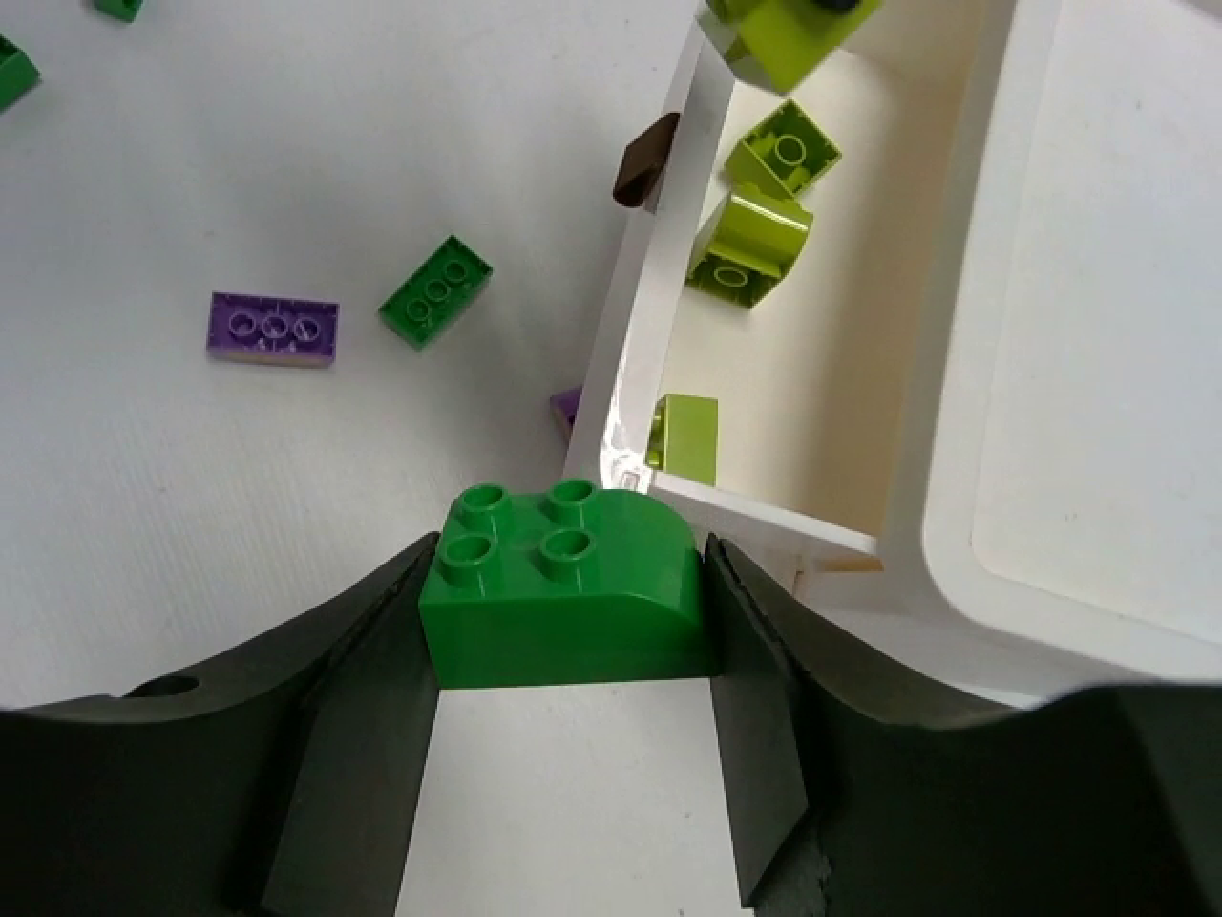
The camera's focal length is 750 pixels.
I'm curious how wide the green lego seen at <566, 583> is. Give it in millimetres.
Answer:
46
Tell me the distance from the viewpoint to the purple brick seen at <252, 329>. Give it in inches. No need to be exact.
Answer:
15
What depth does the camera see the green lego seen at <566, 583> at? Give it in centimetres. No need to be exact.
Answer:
12
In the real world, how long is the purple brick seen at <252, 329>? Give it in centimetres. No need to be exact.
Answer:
6
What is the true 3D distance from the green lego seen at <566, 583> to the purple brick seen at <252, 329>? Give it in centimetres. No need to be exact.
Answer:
34
